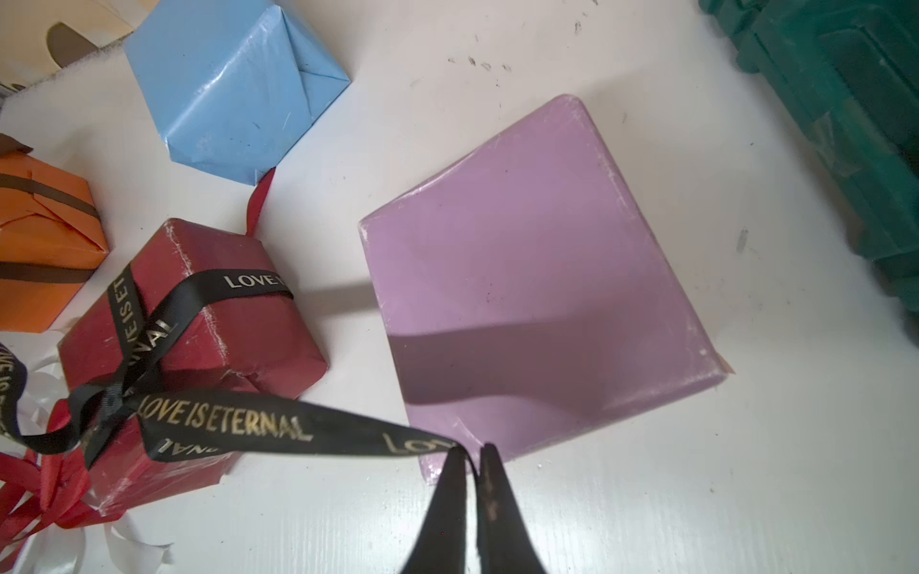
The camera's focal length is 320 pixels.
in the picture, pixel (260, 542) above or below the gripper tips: below
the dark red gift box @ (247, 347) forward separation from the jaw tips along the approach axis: 10 cm
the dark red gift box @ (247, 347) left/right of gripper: left
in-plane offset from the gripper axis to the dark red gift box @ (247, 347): left by 14 cm; down by 4 cm
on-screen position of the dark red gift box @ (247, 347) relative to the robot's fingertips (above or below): above
